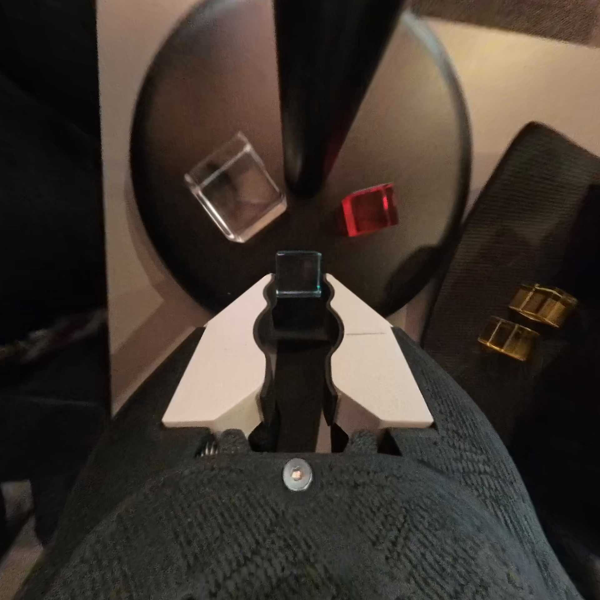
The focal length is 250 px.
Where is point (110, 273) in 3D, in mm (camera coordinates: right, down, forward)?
(-155, -21, 206)

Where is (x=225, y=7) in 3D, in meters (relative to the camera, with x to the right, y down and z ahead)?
(-0.044, -0.173, 0.149)

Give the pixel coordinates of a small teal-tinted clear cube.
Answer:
(298, 276)

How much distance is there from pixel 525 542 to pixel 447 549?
16 millimetres

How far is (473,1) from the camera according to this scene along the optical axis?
2.522 feet

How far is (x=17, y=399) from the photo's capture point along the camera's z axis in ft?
0.688

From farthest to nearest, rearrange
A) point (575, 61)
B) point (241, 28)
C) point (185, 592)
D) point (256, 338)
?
point (575, 61), point (241, 28), point (256, 338), point (185, 592)

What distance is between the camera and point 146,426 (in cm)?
6.3

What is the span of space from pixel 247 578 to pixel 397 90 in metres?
0.223

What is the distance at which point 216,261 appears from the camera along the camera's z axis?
0.584 ft

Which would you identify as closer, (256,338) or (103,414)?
(256,338)

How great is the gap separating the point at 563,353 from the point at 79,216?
42.5cm

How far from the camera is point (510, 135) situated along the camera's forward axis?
19.7 cm

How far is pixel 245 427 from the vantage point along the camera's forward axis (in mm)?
71

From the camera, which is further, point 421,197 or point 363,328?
point 421,197

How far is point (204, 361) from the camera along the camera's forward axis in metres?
0.081

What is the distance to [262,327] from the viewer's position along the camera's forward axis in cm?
10.0

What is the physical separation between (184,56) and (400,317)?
0.780ft
